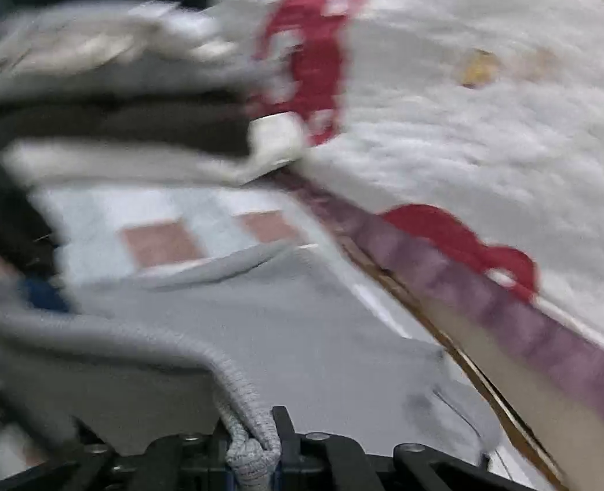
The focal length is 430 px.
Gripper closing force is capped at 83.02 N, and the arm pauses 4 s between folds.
distance from camera to the grey garment @ 287,318? Tell me briefly.
38.5 cm, roughly.
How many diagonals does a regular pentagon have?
A regular pentagon has five diagonals.
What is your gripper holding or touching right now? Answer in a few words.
A piece of grey fabric
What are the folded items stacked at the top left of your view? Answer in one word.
Clothes
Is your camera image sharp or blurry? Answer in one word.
Blurry
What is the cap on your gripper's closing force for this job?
83.02 N
Depth to the point at 466,354, please. Tell me briefly.
Estimated at 40.8 cm.
Determine the distance from the grey garment @ 287,318 to the quilt @ 518,92. Tell me briefly.
The distance is about 30.0 cm.
